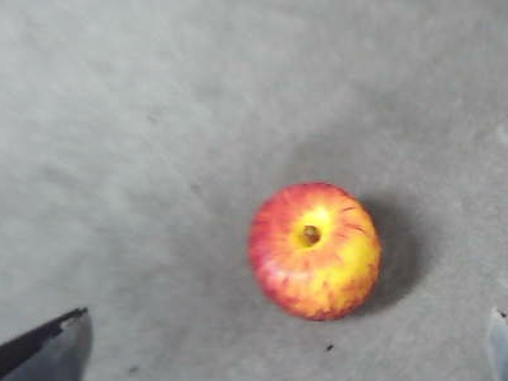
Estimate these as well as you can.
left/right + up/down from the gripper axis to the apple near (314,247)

right by 6 millimeters, down by 45 millimeters

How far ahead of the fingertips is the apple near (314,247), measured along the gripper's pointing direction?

140 millimeters

